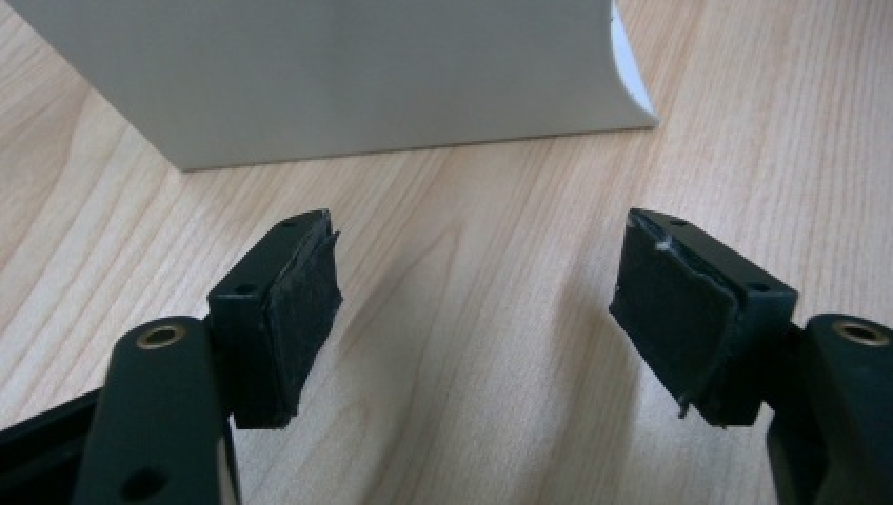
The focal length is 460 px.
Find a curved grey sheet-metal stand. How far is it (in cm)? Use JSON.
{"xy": [247, 81], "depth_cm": 10.7}
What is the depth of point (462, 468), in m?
0.10
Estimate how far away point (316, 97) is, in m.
0.11
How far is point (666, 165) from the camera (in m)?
0.13
